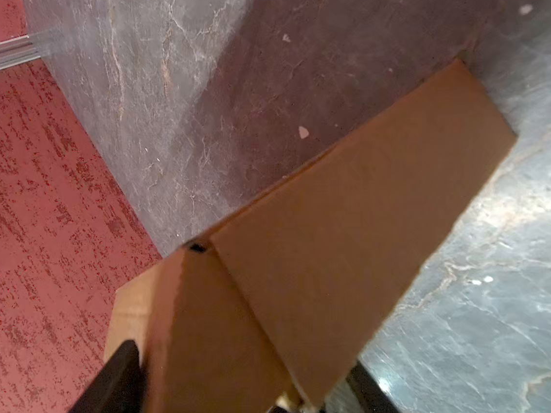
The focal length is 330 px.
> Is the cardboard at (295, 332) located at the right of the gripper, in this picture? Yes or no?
yes
